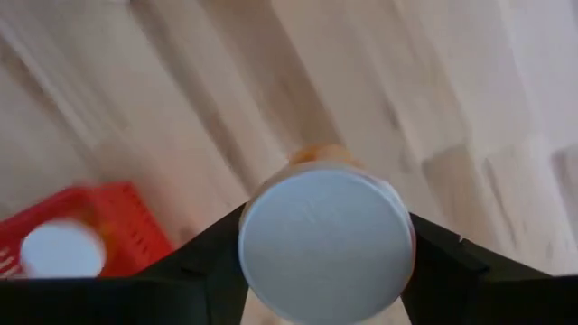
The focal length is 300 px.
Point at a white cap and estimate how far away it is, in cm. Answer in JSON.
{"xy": [63, 253], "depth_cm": 17.1}
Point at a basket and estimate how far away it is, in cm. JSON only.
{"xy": [113, 203], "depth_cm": 19.0}
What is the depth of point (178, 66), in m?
0.207
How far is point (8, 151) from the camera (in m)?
0.224
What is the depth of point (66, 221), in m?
0.170
